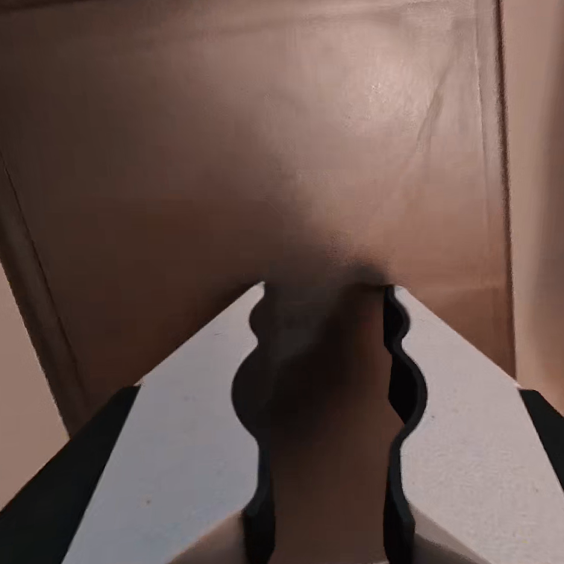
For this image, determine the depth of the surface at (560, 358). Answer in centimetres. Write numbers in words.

thirty-nine centimetres

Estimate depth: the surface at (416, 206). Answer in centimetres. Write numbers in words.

fifteen centimetres

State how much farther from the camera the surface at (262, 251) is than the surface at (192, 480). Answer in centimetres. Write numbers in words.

eight centimetres

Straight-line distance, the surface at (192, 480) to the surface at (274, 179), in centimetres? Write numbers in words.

ten centimetres

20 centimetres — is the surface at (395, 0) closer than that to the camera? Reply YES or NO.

YES

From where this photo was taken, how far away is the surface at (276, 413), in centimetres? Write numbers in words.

seventeen centimetres

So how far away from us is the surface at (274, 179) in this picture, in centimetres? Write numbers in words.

fifteen centimetres

